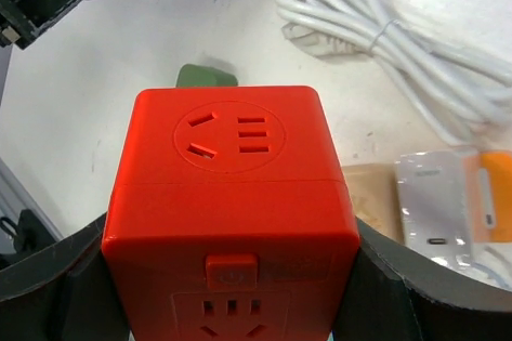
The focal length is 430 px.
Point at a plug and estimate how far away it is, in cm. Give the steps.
Position in the image: (231, 241)
Endpoints: (108, 221), (352, 214)
Size in pixels = sqrt((352 - 108)**2 + (221 - 214)**2) = 244 px
Actual size ~ 5.6 cm
Distance = focal length * actual size / size in pixels = 430 * 5.6 / 244 = 9.9 cm
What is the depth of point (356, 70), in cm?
30.4
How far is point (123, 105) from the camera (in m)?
0.47
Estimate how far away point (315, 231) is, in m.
0.09
